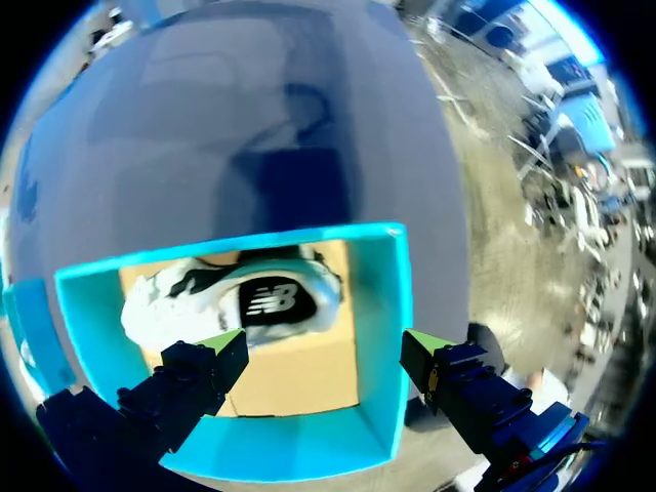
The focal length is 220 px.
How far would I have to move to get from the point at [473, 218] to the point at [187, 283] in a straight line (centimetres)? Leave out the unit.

163.5

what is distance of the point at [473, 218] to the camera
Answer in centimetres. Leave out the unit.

127.8

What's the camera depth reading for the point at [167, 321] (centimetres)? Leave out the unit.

16.4

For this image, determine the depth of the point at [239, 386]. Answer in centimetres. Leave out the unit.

26.6

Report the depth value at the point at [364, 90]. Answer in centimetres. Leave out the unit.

28.1

